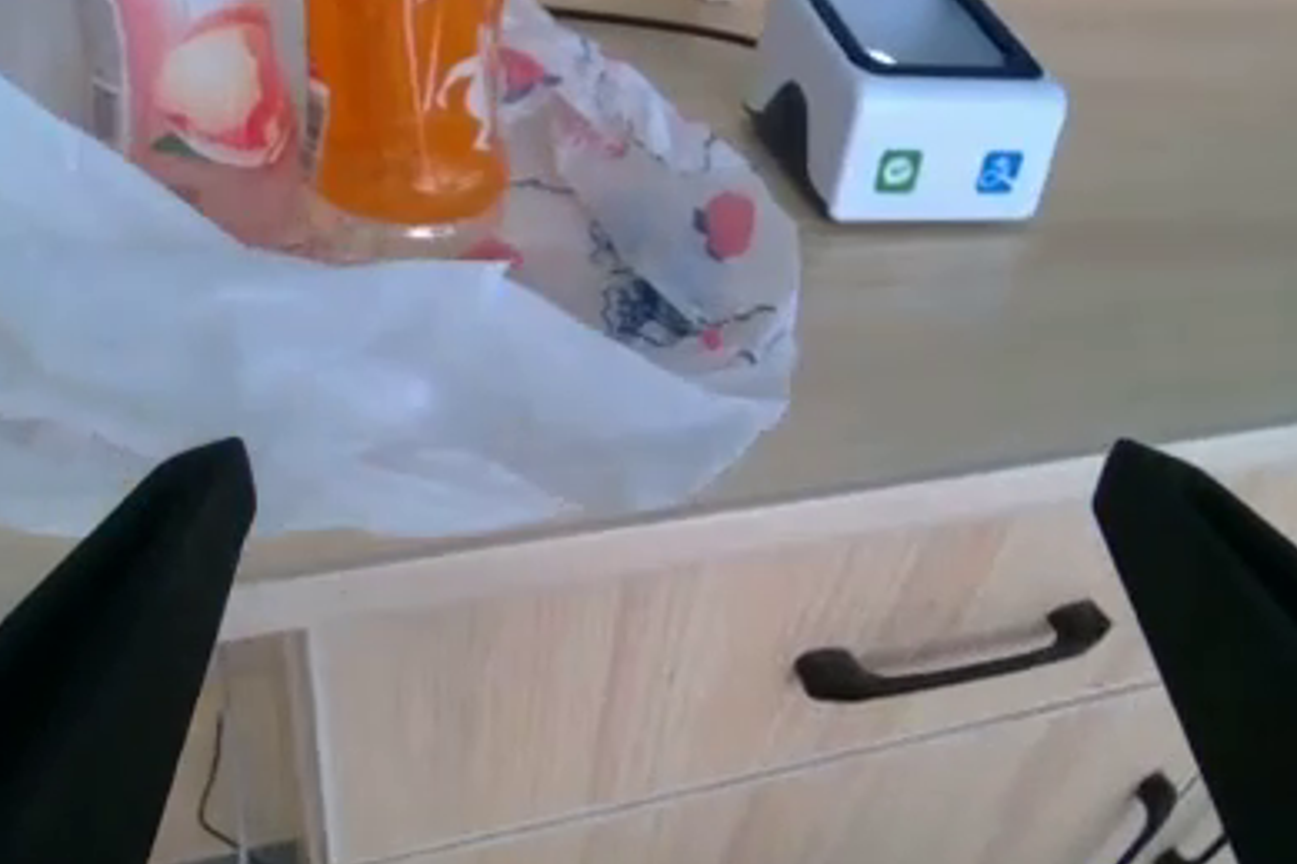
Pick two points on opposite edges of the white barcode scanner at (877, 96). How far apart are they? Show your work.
Real size ≈ 12.6 cm
Opposite edges: (755, 89), (1065, 107)
Apparent size = sqrt((1065 - 755)^2 + (107 - 89)^2) = 311 px
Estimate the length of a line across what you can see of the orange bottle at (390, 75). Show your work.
Real size ≈ 5.9 cm
Opposite edges: (311, 75), (498, 75)
Apparent size = 498 - 311 = 187 px
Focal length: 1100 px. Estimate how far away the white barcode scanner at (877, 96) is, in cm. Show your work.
Depth = focal length * real size / apparent size = 1100 * 12.6 / 311 = 44.6 cm
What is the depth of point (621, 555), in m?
0.306
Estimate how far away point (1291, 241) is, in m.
0.487
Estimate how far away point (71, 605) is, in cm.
9.6
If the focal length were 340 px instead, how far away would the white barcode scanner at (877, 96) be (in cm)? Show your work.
Depth = focal length * real size / apparent size = 340 * 12.6 / 311 = 13.8 cm
